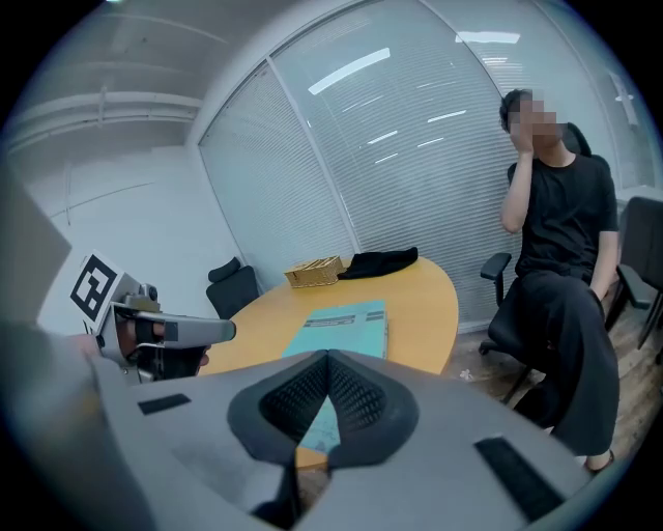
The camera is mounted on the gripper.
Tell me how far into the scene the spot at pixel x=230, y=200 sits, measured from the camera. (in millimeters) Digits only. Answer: 1134
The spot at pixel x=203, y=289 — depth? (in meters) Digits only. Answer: 1.141
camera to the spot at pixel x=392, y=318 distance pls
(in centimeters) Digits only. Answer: 32.1
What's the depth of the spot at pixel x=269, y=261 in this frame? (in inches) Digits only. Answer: 48.6
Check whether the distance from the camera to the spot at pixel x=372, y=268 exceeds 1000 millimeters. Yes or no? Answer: No
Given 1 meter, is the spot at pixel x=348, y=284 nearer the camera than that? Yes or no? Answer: Yes
